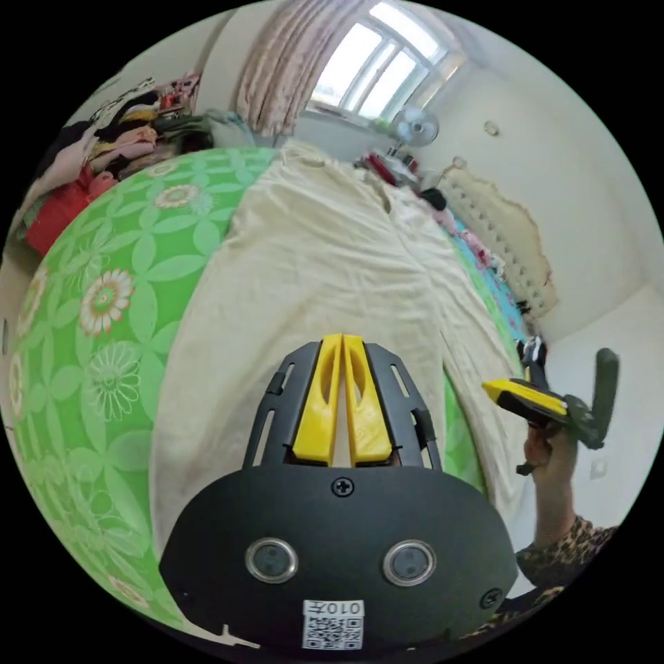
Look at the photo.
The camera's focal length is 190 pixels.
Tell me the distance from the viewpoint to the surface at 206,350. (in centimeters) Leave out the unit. 15.6
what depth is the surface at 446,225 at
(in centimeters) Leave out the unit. 166.1
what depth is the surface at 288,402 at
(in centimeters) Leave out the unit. 7.8
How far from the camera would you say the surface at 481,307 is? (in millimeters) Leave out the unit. 407
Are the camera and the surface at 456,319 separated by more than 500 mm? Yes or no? No.
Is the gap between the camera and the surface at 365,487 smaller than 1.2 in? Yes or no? No.
